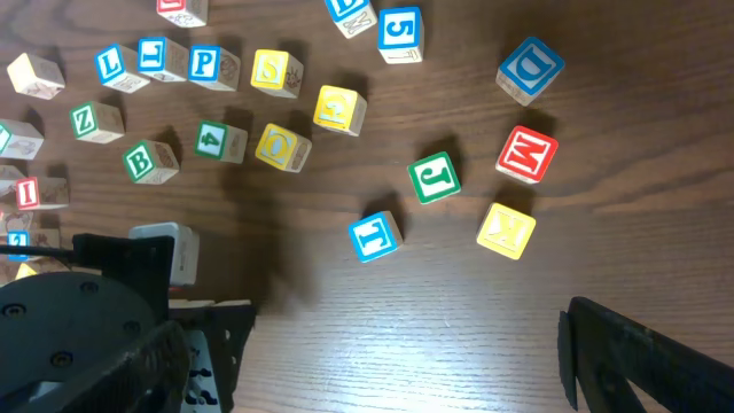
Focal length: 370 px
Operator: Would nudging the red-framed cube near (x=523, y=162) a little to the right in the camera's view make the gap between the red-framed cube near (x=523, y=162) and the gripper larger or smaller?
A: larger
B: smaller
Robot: A: larger
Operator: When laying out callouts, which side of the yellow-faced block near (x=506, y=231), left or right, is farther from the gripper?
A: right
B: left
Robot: A: right
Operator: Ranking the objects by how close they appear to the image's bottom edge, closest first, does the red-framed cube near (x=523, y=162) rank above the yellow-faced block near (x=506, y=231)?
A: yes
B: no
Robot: B: no
